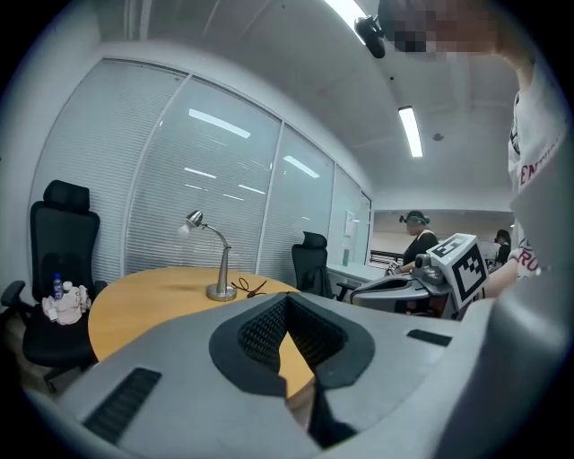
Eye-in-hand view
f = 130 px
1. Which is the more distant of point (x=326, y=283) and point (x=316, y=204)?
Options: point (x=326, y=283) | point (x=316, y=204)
point (x=316, y=204)
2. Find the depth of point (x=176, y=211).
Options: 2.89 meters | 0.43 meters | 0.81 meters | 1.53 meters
0.81 meters
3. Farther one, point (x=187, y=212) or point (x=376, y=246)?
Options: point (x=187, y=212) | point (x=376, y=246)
point (x=376, y=246)
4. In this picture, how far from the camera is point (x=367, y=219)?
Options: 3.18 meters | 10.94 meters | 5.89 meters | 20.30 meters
3.18 meters
